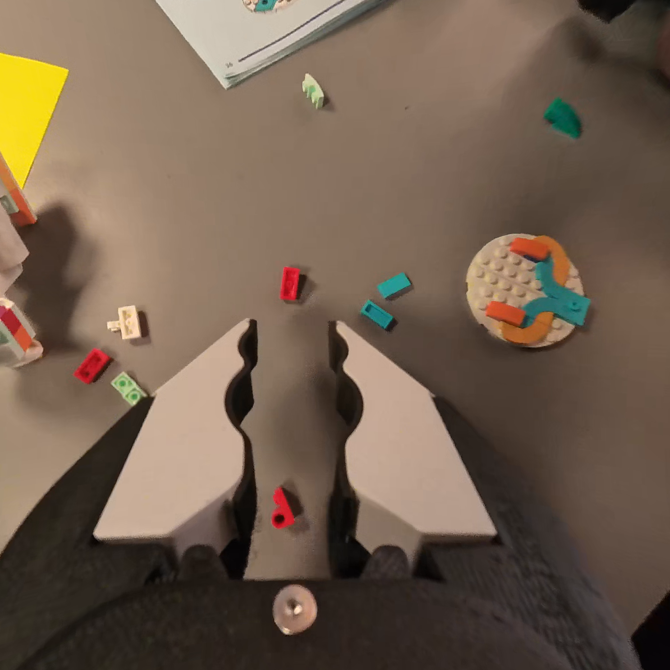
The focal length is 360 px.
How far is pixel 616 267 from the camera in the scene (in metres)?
0.227

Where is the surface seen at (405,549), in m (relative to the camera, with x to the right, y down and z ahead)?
(0.012, 0.039, 0.063)

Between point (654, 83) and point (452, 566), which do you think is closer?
point (452, 566)

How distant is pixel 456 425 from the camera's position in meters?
0.088

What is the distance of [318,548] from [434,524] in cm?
12.1

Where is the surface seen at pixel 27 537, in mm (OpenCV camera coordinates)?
(-53, 35, 54)

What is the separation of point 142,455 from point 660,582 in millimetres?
249

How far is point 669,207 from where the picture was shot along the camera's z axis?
243 mm

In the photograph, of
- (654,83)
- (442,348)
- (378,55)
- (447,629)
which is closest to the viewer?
(447,629)

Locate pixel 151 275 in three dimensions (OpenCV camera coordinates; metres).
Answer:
(-0.095, -0.030, 0.179)

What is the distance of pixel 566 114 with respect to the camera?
236 millimetres

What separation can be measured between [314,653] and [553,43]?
1.109ft

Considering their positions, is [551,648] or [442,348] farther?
[442,348]

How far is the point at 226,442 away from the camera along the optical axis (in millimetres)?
77

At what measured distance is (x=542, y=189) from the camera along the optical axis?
23.2 centimetres

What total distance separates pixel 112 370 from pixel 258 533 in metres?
0.104

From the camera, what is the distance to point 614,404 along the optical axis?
0.206 m

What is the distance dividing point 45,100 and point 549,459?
327 mm

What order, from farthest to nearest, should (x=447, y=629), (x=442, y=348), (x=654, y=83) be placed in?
(x=654, y=83) → (x=442, y=348) → (x=447, y=629)

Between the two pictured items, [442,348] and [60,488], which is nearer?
[60,488]

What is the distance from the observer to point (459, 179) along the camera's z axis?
8.83 inches

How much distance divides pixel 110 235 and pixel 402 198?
15.8 centimetres

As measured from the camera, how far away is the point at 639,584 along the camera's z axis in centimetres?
18.4
